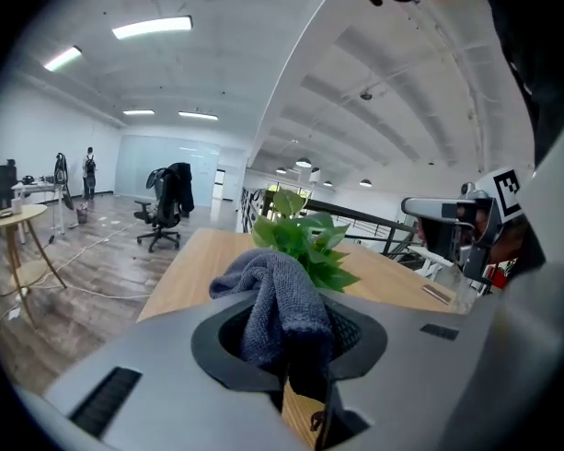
Q1. Range to the spot at (160, 210)?
A1. 138.2 cm

Q2. depth from camera for the spot at (380, 299)
A2. 38.3 cm

Q3. how far past the spot at (360, 270) is the spot at (168, 209), depth-wise
A3. 88.9 cm

Q4. Under 200 cm from the camera, the spot at (362, 255)? (Y/N)
A4. Y

Q5. What's the depth to the spot at (181, 197)?
A5. 158.5 cm

Q6. how far away is the spot at (160, 210) from the spot at (168, 209)
A6. 11.2 cm

Q7. Give me the depth of the spot at (317, 333).
A7. 6.0 cm

